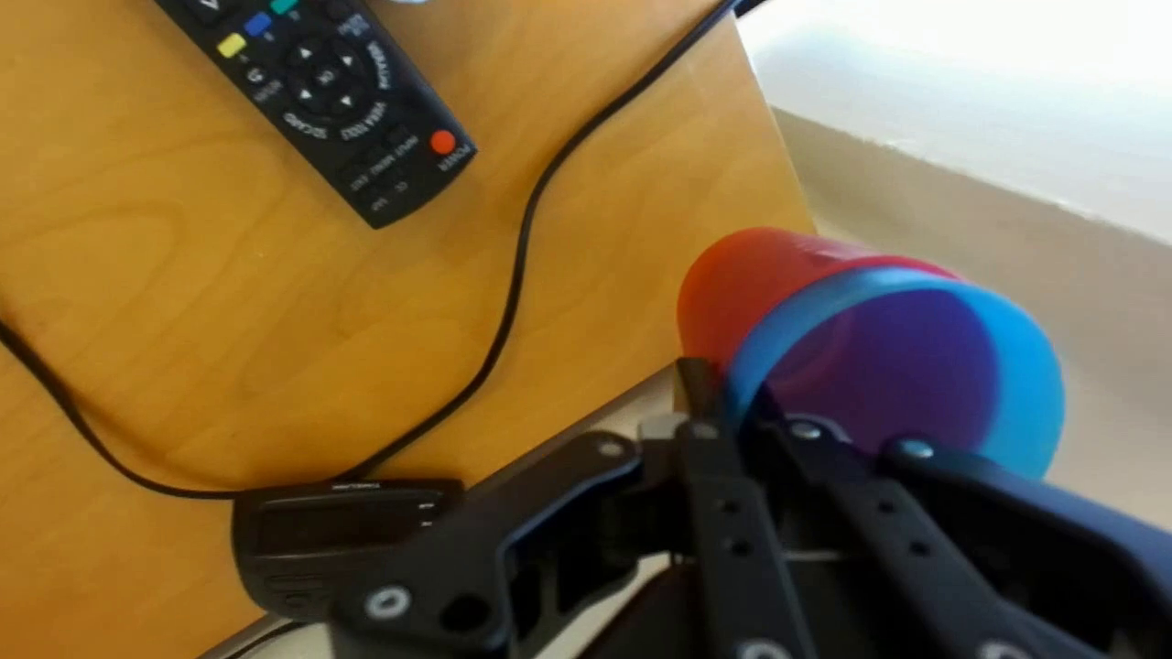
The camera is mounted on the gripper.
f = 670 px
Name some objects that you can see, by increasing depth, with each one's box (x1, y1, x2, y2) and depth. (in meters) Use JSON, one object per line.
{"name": "black remote control", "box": [157, 0, 477, 228], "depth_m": 0.220}
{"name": "black electronic device", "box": [232, 481, 462, 621], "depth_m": 0.290}

